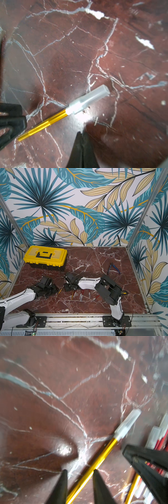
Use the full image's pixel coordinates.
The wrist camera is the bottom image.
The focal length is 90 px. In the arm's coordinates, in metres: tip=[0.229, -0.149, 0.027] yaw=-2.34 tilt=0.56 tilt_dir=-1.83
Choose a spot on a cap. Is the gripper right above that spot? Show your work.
Cap: at (128, 423)
Spot straight below the gripper: (74, 465)
Gap right in the image ≈ 0.079 m
Gap up in the image ≈ 0.038 m
Image right, in the arm's axes = (cos(yaw), sin(yaw)) = (cos(-2.34), sin(-2.34)) = (-0.696, -0.718)
Image up, in the arm's axes = (-sin(yaw), cos(yaw)) = (0.718, -0.696)
Move = gap right · image right + gap up · image up = 0.079 · (-0.696, -0.718) + 0.038 · (0.718, -0.696) = (-0.028, -0.083) m
New position = tip + move = (0.229, -0.149) + (-0.028, -0.083) = (0.201, -0.232) m
Length of the move = √((-0.028)² + (-0.083)²) = 0.088 m
Lined up (within 0.02 m)? 0.088 ≥ 0.02, so no
